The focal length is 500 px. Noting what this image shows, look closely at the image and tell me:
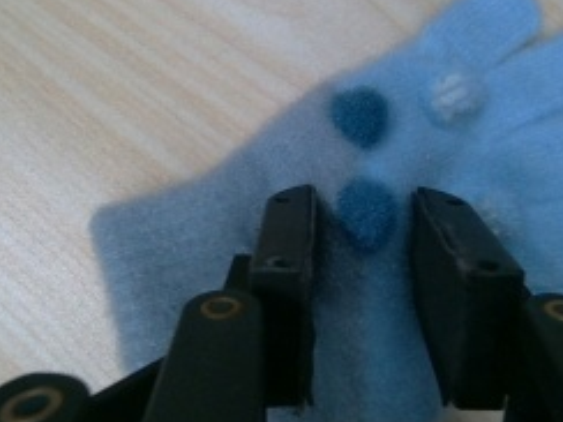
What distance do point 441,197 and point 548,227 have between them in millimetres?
36

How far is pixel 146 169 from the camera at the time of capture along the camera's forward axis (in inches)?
4.68

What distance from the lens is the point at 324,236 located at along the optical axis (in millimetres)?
99

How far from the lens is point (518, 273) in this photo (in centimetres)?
6.9

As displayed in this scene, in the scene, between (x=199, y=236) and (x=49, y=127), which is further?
(x=49, y=127)

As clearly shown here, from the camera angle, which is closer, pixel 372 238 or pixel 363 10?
pixel 372 238

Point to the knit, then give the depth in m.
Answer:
(363,250), 0.095 m

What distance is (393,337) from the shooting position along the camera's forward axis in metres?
0.093

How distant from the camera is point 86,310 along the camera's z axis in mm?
116

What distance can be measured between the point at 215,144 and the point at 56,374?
2.63 inches

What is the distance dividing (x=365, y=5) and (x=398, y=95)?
0.079ft

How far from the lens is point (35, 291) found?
11.8 cm

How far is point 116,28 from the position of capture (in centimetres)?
12.4

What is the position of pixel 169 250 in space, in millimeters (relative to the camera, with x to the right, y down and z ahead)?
(-21, 7, 98)

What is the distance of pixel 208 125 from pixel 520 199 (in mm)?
74

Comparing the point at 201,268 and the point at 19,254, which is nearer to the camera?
the point at 201,268

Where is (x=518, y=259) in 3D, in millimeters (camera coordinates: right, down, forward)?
(51, 10, 106)

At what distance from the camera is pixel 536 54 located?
0.114m
